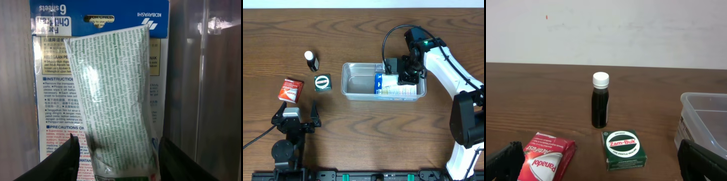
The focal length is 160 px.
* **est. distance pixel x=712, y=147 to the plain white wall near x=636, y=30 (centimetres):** 45
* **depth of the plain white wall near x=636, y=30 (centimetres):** 55
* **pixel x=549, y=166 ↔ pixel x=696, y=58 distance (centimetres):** 59
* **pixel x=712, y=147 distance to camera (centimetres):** 20
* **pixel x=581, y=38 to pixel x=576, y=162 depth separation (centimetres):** 30
